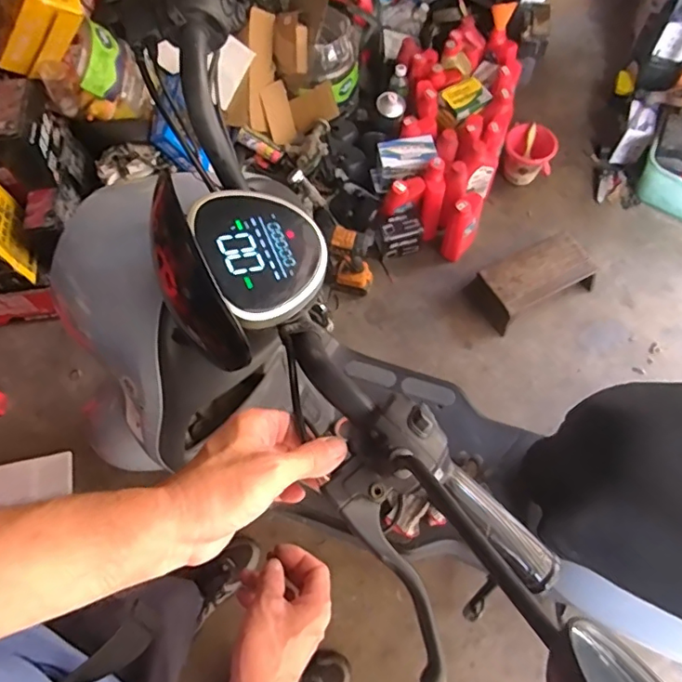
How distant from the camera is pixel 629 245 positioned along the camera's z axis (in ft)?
5.628

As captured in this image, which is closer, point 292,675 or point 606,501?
point 292,675

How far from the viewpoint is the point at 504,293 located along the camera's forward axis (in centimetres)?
147.9

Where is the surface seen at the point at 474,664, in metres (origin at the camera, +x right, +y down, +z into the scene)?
(0.312, 0.758, 1.246)

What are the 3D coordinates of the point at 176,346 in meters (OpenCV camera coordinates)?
(-0.163, 0.005, 0.527)

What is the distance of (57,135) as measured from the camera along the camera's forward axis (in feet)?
4.721

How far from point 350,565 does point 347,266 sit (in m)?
0.832

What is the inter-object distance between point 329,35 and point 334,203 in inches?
18.87

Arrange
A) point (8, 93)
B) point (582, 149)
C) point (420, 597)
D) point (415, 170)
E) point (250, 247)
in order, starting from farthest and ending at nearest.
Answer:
point (582, 149) > point (415, 170) > point (8, 93) > point (250, 247) > point (420, 597)

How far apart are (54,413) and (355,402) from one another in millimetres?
1458

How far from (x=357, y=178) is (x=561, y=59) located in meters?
1.039

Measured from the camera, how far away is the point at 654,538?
601 millimetres

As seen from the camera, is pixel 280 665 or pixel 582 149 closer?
pixel 280 665

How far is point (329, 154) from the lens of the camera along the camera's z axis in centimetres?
168.8

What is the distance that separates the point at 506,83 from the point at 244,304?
1596mm

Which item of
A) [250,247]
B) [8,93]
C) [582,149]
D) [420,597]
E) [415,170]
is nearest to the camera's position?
[420,597]

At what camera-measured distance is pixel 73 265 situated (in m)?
0.696

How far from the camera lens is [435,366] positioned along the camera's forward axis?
60.16 inches

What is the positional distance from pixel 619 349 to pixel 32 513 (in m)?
1.517

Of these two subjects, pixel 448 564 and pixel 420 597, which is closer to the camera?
pixel 420 597

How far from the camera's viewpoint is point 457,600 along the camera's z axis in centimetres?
125.3

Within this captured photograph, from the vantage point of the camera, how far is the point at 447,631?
1273 mm

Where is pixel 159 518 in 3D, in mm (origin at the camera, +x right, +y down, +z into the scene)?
(-104, 101, 304)
